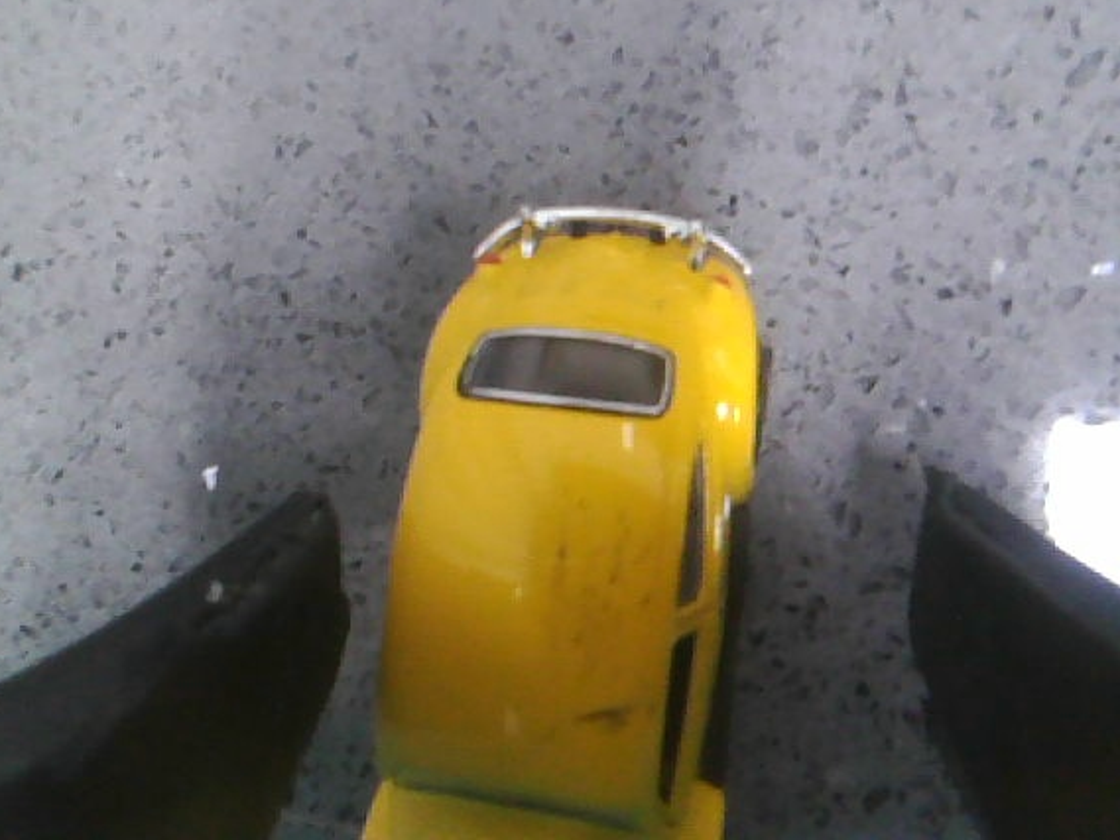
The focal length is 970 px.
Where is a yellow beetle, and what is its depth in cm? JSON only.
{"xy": [581, 471], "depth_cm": 10.7}
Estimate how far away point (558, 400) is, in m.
0.111
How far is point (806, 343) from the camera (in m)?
0.140
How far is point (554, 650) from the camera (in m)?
0.104
